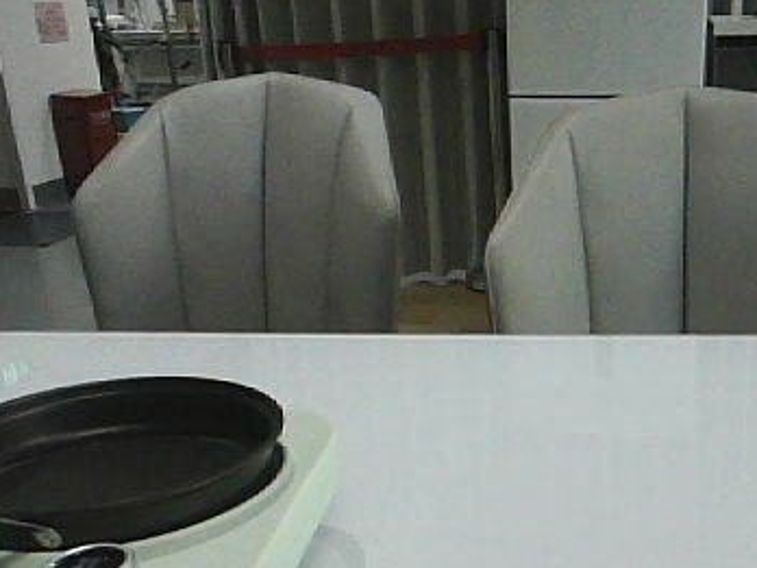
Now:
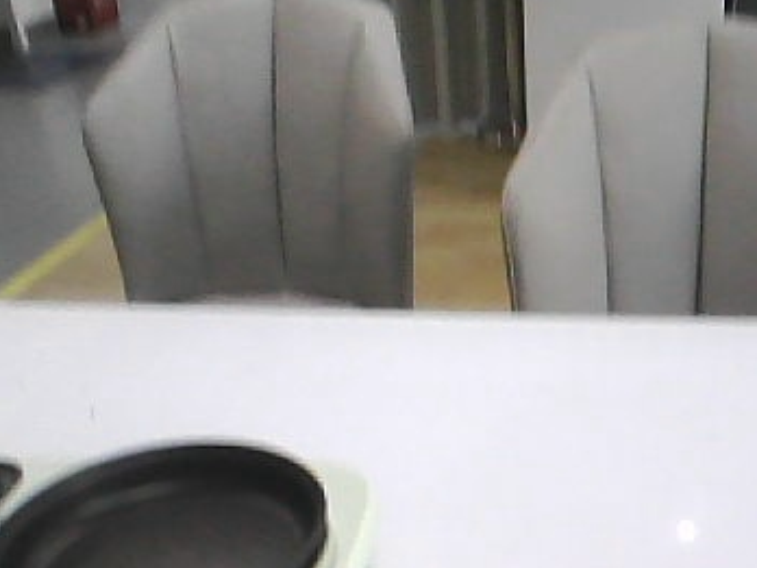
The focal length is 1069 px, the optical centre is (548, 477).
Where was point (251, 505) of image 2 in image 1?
[204, 444]
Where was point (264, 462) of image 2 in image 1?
[217, 393]
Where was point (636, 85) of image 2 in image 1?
[617, 155]
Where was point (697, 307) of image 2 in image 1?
hidden
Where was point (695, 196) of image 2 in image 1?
[677, 263]
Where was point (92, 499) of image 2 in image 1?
[31, 431]
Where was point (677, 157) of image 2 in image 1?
[659, 224]
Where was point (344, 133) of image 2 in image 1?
[331, 219]
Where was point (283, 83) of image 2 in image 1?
[273, 173]
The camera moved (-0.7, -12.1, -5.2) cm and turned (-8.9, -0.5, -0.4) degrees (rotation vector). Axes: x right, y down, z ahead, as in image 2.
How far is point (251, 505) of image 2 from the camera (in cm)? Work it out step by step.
In image 1: (204, 444)
Lens distortion: small
With the camera's turn undone = (204, 444) rotated by (8.9, 0.5, 0.4) degrees = (209, 274)
Parallax in y = 274 - 505 = -231 px
Pixels from centre = 274 - 477 = -203 px
Depth = (focal length × move down - pixels from centre × move ahead) / parallax = (1069 × (-12.1) - (-203) × (-5.2)) / (-231) = (-12934.9 - 1055.6) / (-231) = -13990.5 / (-231) = 60.6 cm
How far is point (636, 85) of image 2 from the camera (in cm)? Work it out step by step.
In image 1: (617, 155)
Lens distortion: small
With the camera's turn undone = (617, 155) rotated by (8.9, 0.5, 0.4) degrees = (634, -36)
Parallax in y = -36 - 85 = -121 px
Pixels from centre = -36 - 477 = -513 px
Depth = (focal length × move down - pixels from centre × move ahead) / parallax = (1069 × (-12.1) - (-513) × (-5.2)) / (-121) = (-12934.9 - 2667.6) / (-121) = -15602.5 / (-121) = 128.9 cm
